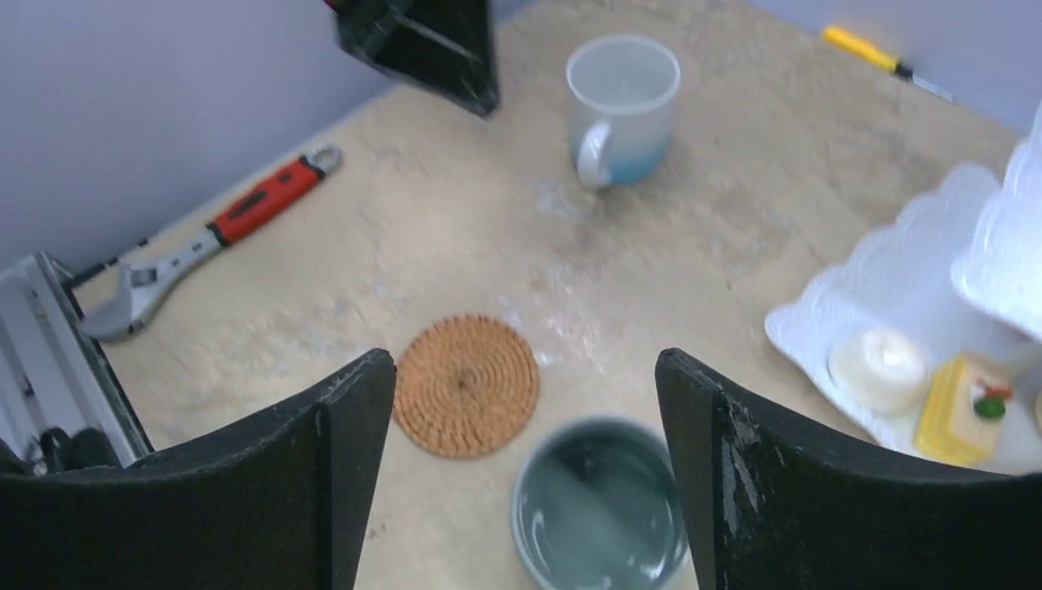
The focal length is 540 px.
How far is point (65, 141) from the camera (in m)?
0.433
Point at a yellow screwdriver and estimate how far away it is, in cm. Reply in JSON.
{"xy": [841, 37], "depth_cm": 54.3}
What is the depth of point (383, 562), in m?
0.334
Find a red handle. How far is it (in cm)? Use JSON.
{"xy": [288, 184], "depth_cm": 47.6}
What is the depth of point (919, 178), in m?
0.448
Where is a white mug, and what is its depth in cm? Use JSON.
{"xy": [623, 68], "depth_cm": 44.6}
